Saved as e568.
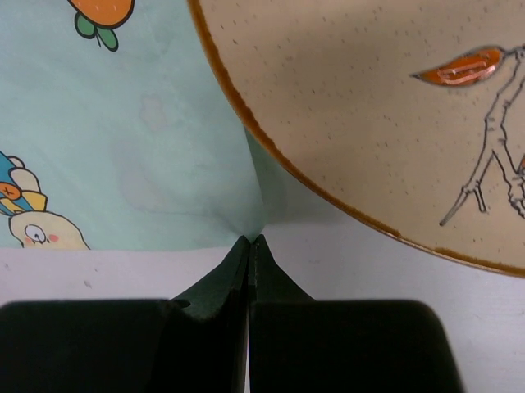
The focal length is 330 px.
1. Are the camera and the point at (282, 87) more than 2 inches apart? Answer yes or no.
yes
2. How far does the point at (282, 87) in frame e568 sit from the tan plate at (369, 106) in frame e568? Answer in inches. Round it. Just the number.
1
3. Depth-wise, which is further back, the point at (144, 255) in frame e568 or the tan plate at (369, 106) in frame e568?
point at (144, 255) in frame e568
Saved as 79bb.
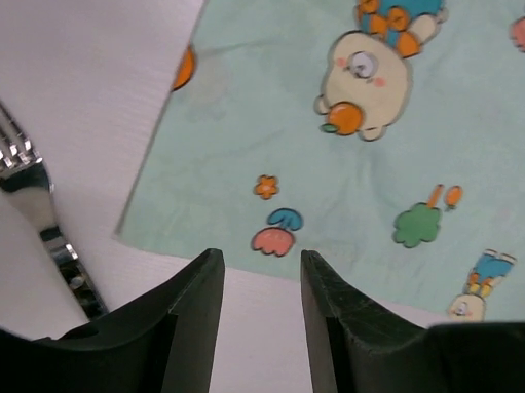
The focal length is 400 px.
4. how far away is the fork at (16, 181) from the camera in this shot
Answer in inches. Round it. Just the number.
8
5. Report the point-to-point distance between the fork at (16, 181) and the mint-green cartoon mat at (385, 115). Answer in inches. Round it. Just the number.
9
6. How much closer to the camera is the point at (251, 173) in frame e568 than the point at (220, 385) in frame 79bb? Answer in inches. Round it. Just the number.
7
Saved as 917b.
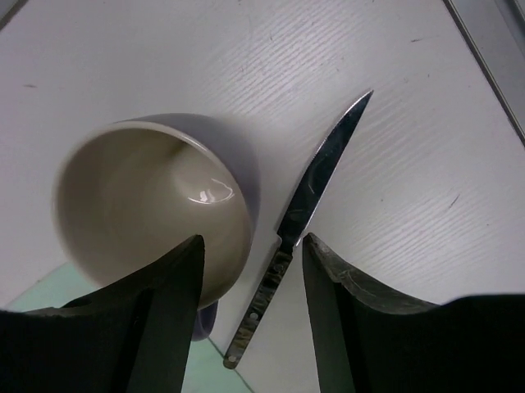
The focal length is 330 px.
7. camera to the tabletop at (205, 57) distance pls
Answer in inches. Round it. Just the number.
8
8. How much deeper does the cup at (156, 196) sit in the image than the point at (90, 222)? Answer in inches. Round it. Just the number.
2
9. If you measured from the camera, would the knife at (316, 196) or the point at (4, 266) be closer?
knife at (316, 196)
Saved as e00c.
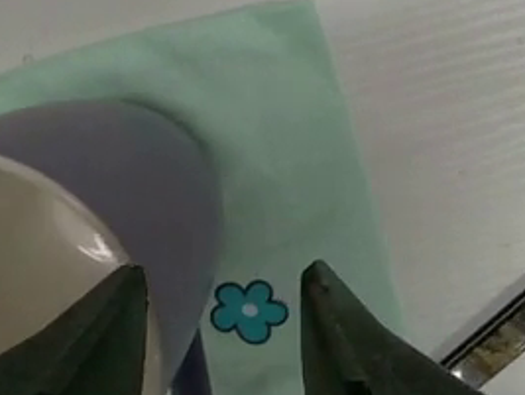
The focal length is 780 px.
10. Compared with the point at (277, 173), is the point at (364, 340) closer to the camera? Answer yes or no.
yes
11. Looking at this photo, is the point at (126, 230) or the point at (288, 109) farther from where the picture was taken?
point at (288, 109)
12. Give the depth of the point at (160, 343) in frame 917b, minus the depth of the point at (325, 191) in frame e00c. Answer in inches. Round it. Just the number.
-7
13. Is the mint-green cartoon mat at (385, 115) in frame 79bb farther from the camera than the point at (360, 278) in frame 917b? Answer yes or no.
yes
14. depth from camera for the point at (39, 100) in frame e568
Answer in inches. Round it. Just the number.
6
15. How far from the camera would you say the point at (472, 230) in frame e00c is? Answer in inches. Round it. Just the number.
10
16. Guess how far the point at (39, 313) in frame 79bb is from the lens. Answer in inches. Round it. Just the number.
9
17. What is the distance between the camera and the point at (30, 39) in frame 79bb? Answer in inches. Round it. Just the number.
8
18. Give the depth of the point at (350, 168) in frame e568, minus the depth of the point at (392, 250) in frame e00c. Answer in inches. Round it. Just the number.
-6
